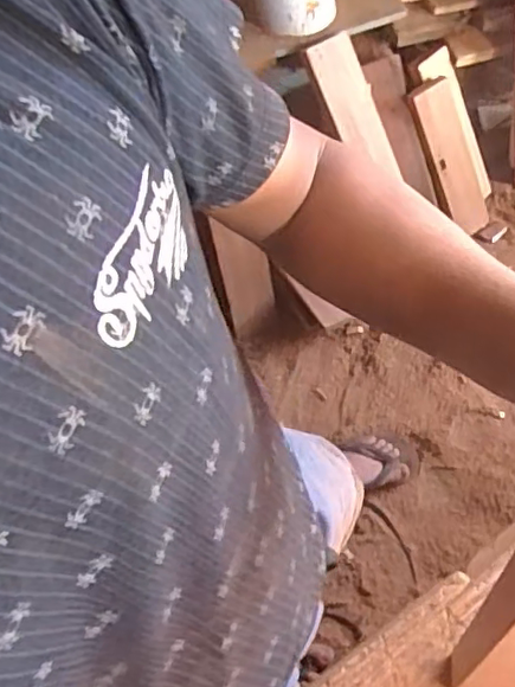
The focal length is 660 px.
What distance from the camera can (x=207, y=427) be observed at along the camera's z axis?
301mm

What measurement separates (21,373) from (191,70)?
0.466 ft

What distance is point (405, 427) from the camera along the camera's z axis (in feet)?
5.089

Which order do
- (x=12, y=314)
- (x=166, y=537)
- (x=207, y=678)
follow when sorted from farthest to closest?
1. (x=207, y=678)
2. (x=166, y=537)
3. (x=12, y=314)

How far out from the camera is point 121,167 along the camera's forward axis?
0.240 meters

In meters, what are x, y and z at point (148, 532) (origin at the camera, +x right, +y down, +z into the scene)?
(-0.040, 0.071, 0.294)

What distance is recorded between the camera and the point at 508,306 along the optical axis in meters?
0.344

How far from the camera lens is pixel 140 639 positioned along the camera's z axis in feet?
1.067

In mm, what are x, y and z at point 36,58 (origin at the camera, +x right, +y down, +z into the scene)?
(-70, -93, 218)

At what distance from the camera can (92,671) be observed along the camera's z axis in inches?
12.68

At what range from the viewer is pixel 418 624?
0.787m

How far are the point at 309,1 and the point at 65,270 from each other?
1.287 metres

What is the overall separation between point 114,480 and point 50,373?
0.055 metres

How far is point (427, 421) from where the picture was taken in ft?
5.085

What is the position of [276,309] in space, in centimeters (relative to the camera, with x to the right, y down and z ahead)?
(5.4, -9.0, 165.8)

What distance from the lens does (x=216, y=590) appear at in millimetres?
350

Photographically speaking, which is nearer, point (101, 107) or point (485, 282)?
point (101, 107)

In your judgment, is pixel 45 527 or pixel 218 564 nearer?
pixel 45 527

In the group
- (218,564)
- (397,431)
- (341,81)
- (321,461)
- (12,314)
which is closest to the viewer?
(12,314)

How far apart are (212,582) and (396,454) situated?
119.7 cm

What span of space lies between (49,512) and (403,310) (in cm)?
22.8

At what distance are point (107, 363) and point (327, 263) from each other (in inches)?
7.94

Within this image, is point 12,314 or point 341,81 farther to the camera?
point 341,81
